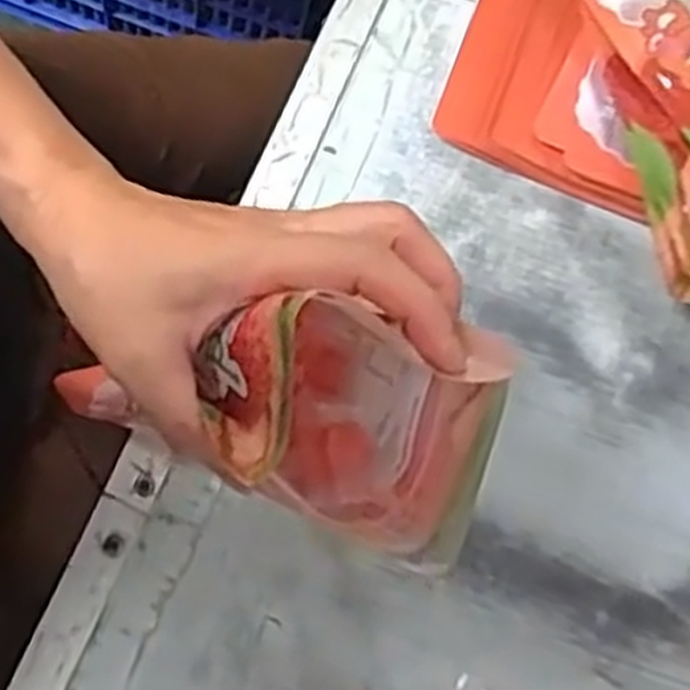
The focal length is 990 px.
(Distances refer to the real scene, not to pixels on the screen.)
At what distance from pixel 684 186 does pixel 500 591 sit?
0.710ft

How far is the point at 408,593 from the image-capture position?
1.699 feet

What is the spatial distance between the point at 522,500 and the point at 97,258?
0.897ft

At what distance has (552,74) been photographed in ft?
1.762

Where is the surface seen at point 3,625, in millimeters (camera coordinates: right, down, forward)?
(-194, 156, 580)

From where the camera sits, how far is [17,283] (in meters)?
0.530

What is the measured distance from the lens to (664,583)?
539mm

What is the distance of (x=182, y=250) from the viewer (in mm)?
346

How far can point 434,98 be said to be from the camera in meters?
0.557

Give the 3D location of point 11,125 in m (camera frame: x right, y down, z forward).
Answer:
(-0.129, -0.084, 0.364)

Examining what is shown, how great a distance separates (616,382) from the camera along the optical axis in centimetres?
55.1

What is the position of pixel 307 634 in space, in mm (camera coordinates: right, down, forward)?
(-21, 133, 508)

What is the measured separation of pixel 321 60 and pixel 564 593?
0.301 meters

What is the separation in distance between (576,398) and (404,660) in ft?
0.507

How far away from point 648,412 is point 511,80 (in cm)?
18.5

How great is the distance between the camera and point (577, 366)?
549mm

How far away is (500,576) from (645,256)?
0.184 m

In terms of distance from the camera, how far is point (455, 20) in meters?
0.565
